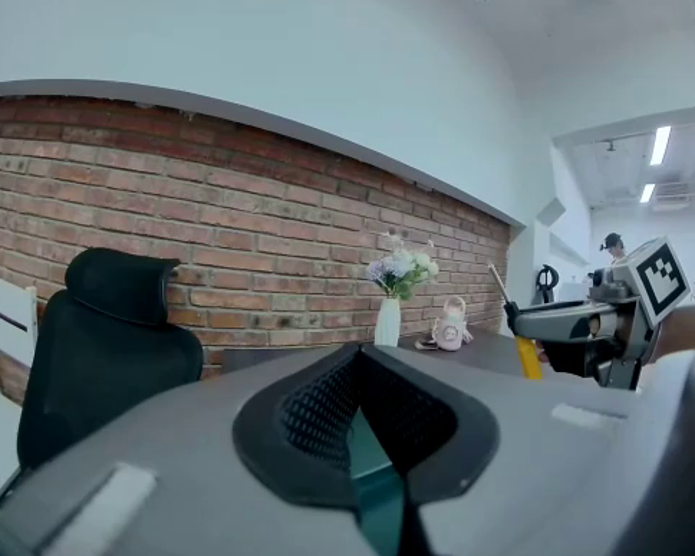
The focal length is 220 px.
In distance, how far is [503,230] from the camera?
1282mm

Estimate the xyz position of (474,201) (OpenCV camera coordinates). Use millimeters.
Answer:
(629, -361, 923)

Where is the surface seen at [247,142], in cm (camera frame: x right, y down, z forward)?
(-30.9, -39.6, 54.4)

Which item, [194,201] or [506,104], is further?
[506,104]

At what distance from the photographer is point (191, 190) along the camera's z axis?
504 mm

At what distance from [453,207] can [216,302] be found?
1.092 meters

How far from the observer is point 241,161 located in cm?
55.0

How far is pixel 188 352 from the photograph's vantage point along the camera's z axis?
1.198 ft

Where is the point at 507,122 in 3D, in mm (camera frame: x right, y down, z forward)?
(1078, -1002, 1001)

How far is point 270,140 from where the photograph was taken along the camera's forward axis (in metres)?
0.573

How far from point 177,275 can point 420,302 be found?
911 millimetres

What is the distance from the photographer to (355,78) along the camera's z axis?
0.524 meters

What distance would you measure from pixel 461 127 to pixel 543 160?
891mm

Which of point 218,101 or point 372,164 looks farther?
point 372,164

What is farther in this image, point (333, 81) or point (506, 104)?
point (506, 104)

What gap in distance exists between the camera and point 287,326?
27.30 inches

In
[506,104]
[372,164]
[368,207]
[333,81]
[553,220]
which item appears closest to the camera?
[333,81]

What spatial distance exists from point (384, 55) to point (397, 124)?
312 mm

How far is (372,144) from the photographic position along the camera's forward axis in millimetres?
591

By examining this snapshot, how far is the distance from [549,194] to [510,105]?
28.75 inches

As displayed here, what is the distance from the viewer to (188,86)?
0.337 metres

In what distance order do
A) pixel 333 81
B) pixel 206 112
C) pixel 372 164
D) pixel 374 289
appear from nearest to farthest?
pixel 206 112 → pixel 333 81 → pixel 372 164 → pixel 374 289

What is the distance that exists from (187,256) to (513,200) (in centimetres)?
161.4
